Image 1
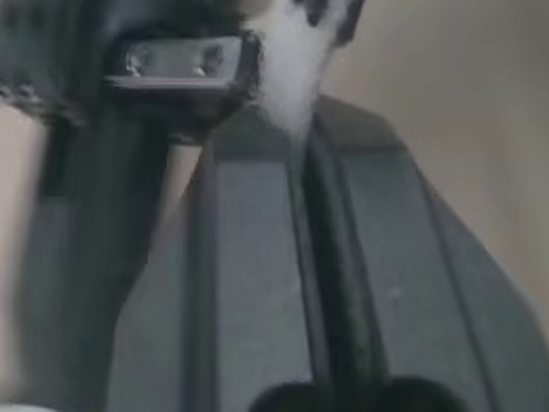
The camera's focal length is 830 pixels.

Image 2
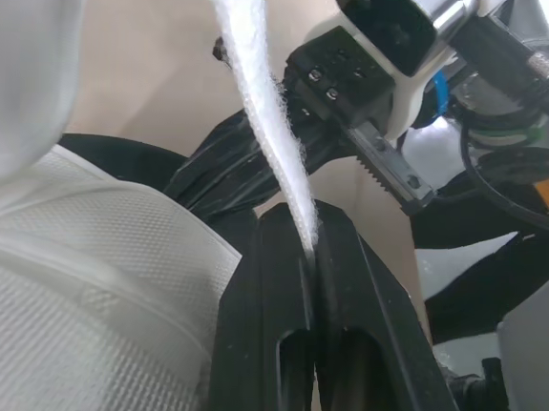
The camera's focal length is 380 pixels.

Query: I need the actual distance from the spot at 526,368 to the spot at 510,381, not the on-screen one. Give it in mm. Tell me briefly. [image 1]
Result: My estimate is 2 mm.
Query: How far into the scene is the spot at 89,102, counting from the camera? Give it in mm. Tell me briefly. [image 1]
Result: Approximately 162 mm.
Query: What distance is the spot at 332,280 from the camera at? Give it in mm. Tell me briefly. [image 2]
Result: Estimated at 63 mm.
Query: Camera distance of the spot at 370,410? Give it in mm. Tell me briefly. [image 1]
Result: About 63 mm.
